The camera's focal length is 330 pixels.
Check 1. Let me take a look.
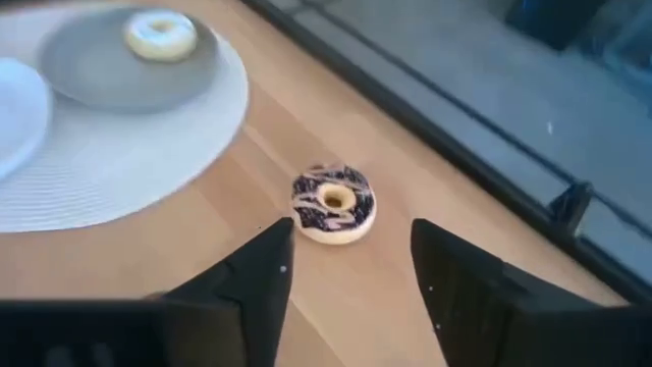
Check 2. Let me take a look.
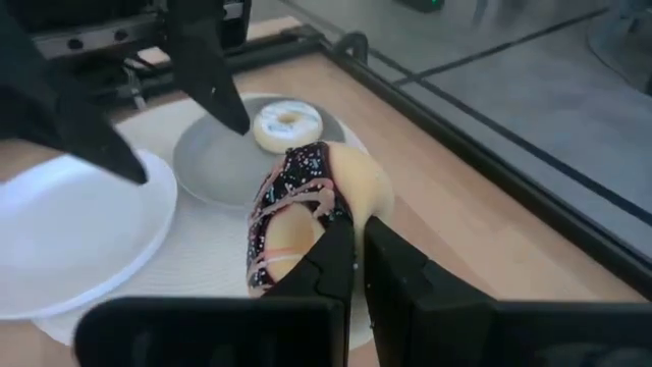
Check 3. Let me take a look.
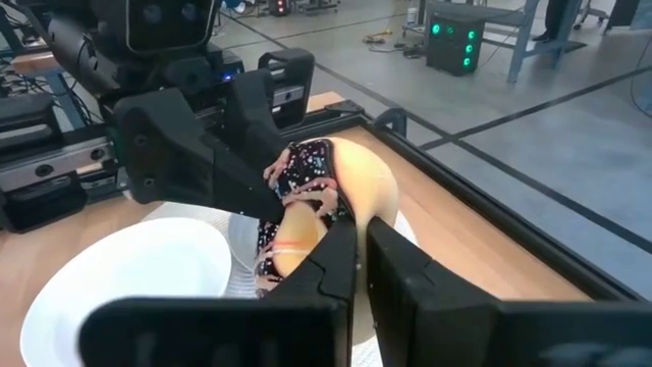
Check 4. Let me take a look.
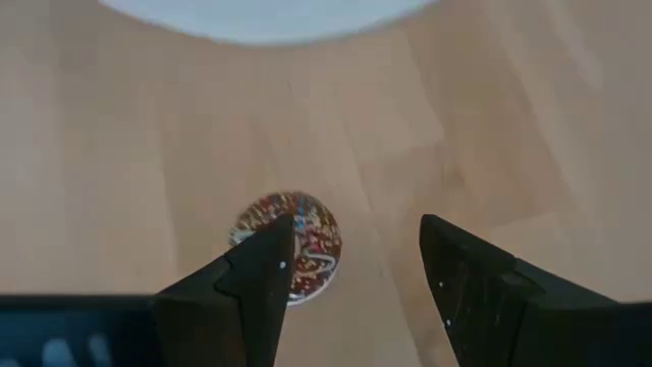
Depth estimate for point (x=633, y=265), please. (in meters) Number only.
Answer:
0.151
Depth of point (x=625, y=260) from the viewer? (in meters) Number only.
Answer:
0.151
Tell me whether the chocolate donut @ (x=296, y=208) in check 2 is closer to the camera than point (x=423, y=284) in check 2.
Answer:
No
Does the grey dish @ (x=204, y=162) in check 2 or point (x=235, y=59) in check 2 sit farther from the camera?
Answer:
point (x=235, y=59) in check 2
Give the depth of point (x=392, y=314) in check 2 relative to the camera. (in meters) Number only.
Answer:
0.071
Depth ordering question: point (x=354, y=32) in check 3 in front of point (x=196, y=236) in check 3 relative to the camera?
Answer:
No
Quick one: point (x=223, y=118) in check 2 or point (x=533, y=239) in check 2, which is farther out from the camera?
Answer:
point (x=533, y=239) in check 2
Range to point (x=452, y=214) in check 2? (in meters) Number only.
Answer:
0.333
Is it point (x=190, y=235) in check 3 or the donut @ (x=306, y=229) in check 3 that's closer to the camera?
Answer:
donut @ (x=306, y=229) in check 3
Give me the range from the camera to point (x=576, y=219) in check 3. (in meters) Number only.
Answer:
1.555
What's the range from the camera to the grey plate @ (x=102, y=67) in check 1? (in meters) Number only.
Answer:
0.395
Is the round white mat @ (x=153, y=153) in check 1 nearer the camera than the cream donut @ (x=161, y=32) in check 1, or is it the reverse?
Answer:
round white mat
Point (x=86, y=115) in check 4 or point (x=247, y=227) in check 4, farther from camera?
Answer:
point (x=86, y=115) in check 4
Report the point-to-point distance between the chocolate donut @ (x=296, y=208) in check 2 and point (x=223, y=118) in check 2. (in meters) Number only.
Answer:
0.080
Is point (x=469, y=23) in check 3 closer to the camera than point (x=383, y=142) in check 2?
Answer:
No
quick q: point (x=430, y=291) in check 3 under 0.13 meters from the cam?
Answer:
Yes
